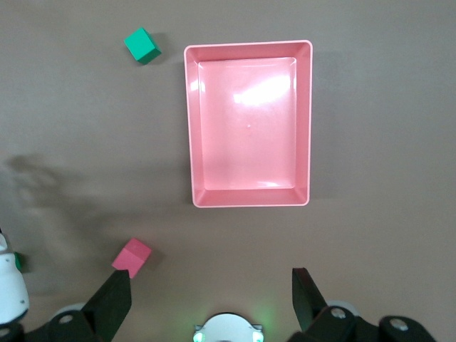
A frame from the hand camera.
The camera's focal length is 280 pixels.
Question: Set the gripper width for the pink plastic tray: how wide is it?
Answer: Close to 9.8 inches.

